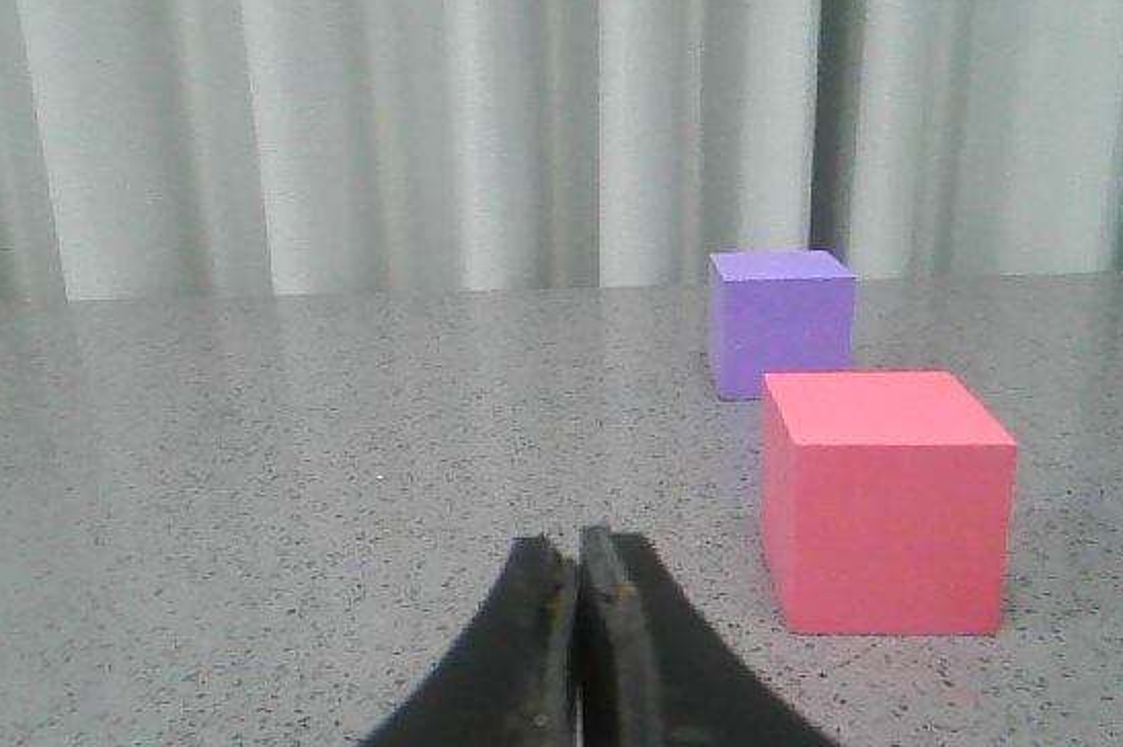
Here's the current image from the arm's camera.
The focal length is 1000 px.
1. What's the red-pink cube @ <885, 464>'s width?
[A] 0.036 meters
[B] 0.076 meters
B
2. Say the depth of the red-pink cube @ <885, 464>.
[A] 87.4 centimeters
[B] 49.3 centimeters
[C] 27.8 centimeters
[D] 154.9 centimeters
C
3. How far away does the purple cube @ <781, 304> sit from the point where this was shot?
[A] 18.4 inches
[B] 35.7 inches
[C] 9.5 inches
A
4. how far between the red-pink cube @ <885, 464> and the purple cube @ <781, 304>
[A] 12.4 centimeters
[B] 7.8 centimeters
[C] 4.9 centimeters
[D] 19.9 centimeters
D
